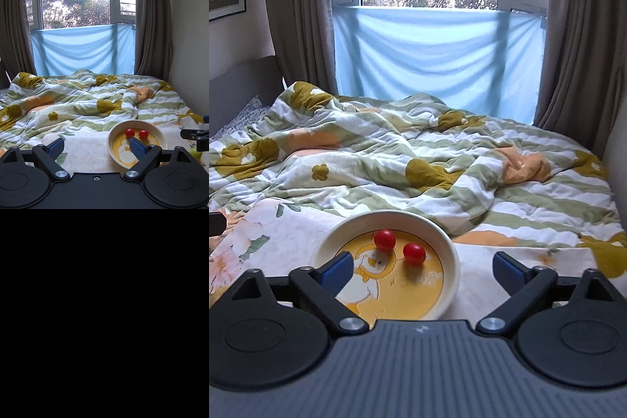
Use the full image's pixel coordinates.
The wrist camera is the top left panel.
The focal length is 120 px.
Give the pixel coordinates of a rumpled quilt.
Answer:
(67, 103)

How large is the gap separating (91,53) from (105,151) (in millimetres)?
1308

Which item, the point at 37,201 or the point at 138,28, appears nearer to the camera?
the point at 37,201

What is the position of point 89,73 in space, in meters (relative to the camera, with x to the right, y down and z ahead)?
(-0.159, -0.331, 1.251)

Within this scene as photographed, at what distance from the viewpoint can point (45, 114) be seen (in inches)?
27.74

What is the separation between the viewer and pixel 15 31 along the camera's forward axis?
2.861 ft

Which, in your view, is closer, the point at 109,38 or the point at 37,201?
the point at 37,201

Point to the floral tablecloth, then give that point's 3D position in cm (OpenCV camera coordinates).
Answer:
(86, 152), at (-5.3, 14.9, 34.8)

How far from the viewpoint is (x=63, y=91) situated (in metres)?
0.90

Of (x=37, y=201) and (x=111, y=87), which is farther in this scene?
(x=111, y=87)

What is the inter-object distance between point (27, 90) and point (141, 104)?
0.94 m

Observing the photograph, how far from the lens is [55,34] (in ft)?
3.91

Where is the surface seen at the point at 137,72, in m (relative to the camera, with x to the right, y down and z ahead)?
(0.420, -0.412, 1.462)

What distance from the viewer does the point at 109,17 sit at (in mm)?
1172

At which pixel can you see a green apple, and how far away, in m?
(194, 152), 0.282 m

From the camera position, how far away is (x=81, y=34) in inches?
48.89

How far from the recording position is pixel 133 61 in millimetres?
1512

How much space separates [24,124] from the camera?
69.5cm

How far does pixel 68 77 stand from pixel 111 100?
0.59 meters

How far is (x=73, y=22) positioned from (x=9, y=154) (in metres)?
1.52
